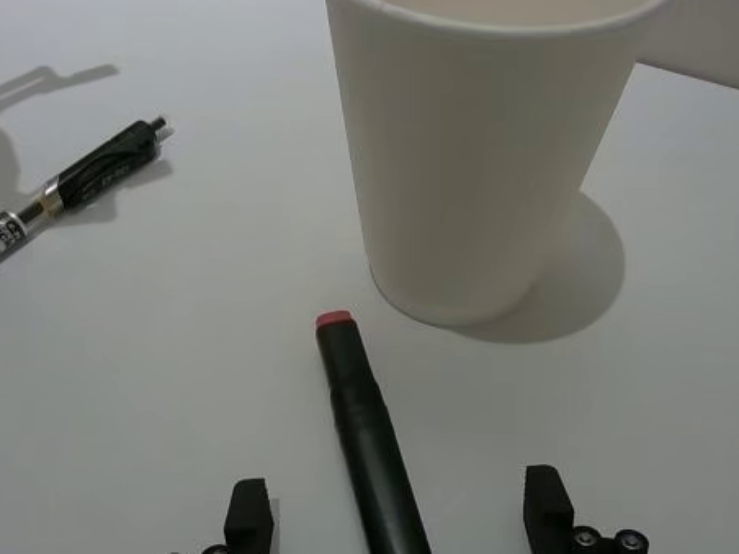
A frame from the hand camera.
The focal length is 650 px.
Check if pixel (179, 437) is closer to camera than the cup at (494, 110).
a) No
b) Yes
a

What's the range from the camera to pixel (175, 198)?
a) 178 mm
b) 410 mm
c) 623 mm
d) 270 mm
d

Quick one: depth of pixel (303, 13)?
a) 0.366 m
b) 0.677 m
a

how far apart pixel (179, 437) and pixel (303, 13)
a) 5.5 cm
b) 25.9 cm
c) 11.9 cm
b

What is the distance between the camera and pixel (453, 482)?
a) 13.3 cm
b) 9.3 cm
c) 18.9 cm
c

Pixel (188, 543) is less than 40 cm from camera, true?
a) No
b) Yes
b

